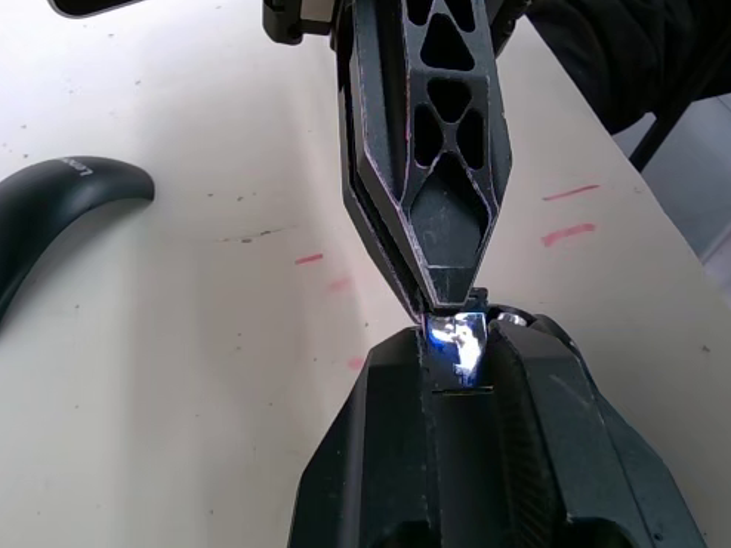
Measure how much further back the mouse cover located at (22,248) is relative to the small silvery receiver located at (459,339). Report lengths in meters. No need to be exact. 0.15 m
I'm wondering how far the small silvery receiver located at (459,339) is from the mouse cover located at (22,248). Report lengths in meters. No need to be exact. 0.22 m
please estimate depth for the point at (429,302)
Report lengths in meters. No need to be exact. 0.10 m
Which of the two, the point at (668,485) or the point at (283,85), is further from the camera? The point at (283,85)
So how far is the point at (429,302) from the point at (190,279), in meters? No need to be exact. 0.16 m
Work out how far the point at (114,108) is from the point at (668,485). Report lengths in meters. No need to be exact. 0.34 m
